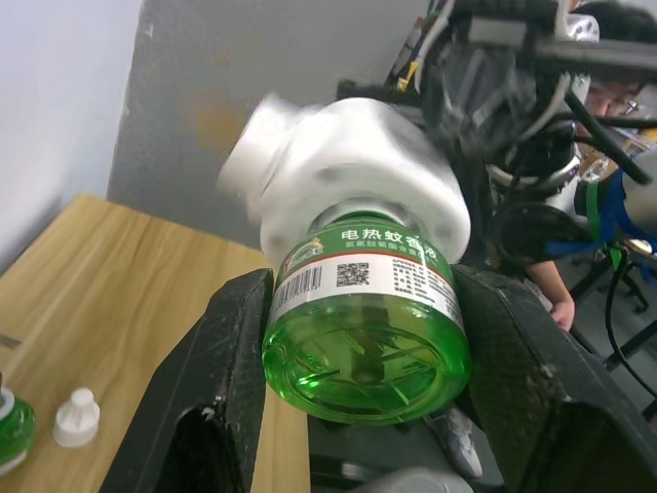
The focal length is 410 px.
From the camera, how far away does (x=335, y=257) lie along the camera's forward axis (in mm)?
80

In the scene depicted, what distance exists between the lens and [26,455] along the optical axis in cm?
25.9

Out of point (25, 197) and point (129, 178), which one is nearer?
point (25, 197)

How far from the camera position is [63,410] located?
0.270 meters

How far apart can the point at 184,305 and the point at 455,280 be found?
1.247ft

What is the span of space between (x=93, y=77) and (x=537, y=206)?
18.94 inches

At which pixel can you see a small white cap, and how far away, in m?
(76, 416), 0.267 m

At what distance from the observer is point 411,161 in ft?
0.346

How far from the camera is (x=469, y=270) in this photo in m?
0.086

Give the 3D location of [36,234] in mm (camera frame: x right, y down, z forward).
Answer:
(-313, -10, 442)

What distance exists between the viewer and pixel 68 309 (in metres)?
0.358

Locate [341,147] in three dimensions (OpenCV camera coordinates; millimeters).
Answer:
(4, -24, 101)

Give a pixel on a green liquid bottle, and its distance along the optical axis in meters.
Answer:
[364, 334], 0.074 meters

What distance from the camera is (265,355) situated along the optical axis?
7.9 cm

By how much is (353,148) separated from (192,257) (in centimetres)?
42.2

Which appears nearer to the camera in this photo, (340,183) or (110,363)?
(340,183)

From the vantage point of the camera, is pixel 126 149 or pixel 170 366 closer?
pixel 170 366

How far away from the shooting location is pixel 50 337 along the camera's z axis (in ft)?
1.083

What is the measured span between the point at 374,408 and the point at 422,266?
34 millimetres
